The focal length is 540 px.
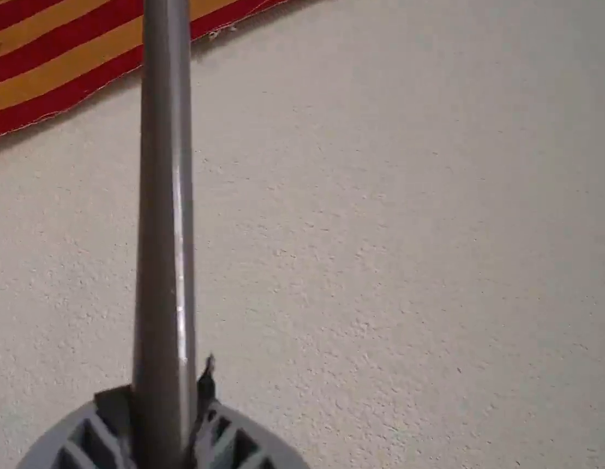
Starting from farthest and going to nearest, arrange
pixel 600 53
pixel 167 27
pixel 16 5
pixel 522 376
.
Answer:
1. pixel 16 5
2. pixel 600 53
3. pixel 522 376
4. pixel 167 27

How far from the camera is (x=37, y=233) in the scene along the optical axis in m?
0.400

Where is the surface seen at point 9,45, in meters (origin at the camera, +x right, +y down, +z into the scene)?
(-0.315, -0.217, 0.532)

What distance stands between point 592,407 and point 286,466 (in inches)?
11.97

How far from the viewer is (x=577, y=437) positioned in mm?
321

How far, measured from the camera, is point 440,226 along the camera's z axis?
1.315ft

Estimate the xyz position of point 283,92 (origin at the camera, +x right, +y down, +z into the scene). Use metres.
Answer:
(-0.013, -0.126, 0.478)

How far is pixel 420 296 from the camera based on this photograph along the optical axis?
37.1 centimetres

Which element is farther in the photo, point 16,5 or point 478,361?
point 16,5

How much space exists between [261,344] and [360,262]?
0.299 feet

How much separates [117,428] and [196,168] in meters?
0.350

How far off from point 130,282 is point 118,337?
1.76 inches

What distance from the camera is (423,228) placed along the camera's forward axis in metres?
0.400

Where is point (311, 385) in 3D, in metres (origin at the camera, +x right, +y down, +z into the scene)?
(0.009, 0.094, 0.337)

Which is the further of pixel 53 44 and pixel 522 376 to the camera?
pixel 53 44

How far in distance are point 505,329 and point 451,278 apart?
0.047 metres

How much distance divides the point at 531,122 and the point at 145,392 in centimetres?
42.4

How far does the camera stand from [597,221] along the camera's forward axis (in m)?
0.404

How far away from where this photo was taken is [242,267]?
0.383 meters

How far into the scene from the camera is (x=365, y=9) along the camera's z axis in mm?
540

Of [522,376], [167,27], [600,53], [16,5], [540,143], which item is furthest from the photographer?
[16,5]

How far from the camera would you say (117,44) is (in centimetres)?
52.0

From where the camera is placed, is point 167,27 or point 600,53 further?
point 600,53
